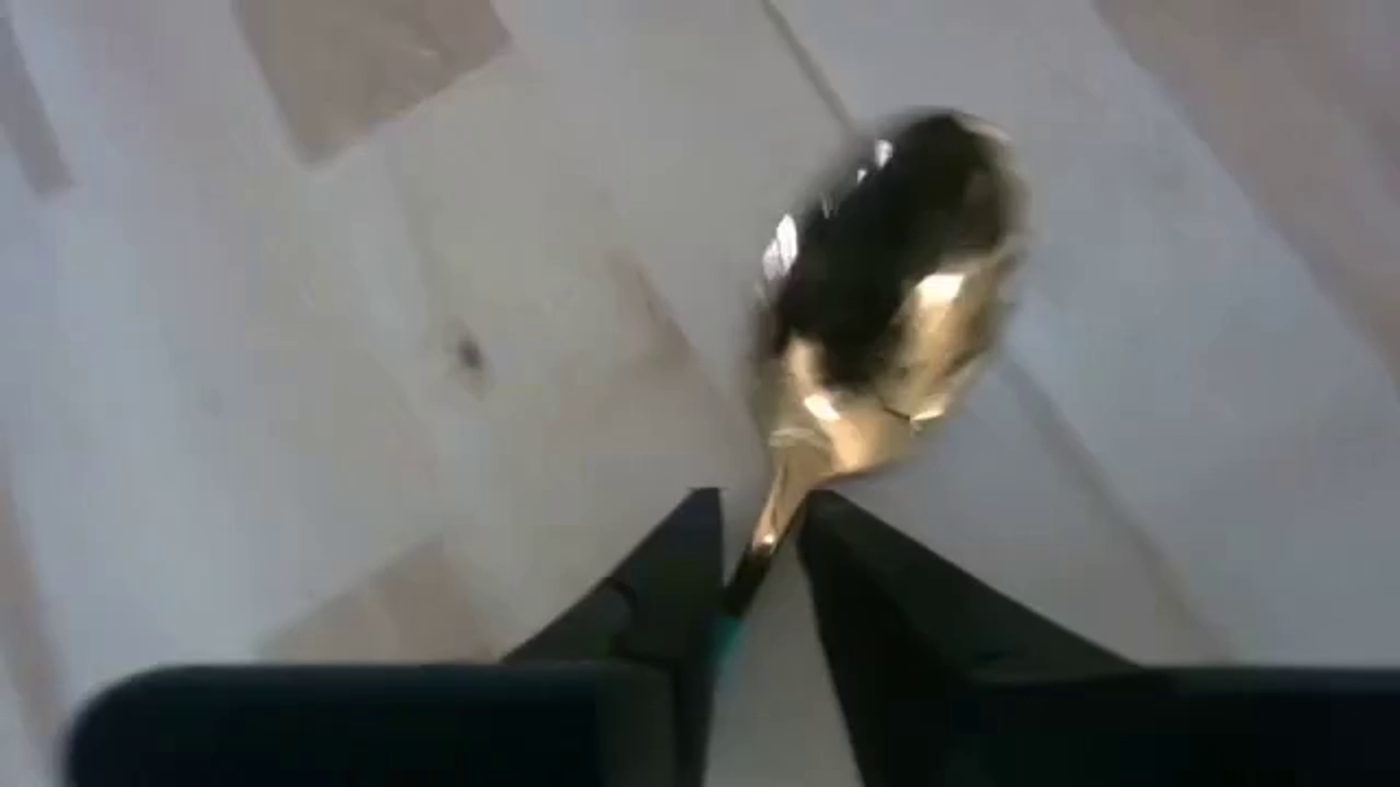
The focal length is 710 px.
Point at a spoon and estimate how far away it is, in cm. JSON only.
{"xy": [891, 259], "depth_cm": 9.7}
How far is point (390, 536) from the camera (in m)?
0.103
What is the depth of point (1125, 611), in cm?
9.0
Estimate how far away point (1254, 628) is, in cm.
8.8
